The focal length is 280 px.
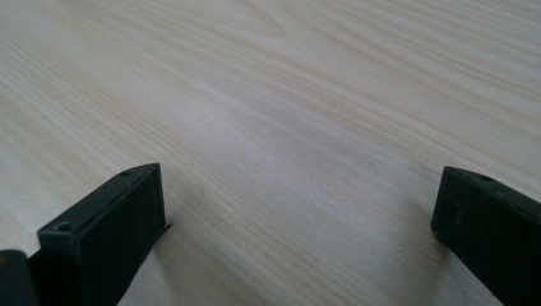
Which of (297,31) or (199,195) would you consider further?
(297,31)

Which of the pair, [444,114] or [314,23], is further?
[314,23]

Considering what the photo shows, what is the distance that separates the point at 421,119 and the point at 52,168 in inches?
5.84

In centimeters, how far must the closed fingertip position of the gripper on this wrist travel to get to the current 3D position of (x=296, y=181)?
1.0

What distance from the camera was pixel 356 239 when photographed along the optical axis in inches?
3.68

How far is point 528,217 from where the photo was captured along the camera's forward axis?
5.7 cm

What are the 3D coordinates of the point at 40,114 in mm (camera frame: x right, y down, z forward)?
(-98, -17, 117)

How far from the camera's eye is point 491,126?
4.47 inches

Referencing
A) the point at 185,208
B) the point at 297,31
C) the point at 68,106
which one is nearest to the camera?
the point at 185,208

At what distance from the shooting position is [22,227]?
0.314ft

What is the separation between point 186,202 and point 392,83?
0.10 metres

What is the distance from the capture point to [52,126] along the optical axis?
11.4cm

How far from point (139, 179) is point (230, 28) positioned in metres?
0.10

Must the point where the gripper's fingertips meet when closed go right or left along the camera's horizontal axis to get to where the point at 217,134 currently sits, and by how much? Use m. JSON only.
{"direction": "left", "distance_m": 0.030}

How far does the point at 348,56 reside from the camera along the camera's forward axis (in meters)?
0.13

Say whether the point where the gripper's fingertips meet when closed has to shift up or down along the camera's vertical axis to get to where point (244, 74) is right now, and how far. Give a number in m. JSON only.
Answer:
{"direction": "up", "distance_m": 0.042}

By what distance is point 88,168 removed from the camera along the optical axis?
10.6 centimetres

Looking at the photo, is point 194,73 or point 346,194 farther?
point 194,73

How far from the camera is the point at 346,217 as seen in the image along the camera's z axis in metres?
0.10

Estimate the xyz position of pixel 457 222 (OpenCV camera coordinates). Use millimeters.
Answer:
(50, 19, 74)

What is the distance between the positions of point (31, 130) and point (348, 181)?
0.13 metres

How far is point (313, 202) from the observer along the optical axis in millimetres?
100

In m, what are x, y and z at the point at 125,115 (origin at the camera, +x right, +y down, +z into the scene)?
(-0.061, -0.016, 0.117)

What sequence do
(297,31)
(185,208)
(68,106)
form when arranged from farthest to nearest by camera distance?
(297,31), (68,106), (185,208)

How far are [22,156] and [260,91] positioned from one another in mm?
99

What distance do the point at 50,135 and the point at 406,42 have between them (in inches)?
6.52

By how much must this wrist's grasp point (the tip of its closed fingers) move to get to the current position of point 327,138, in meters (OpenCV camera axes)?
(0.014, -0.012, -0.001)
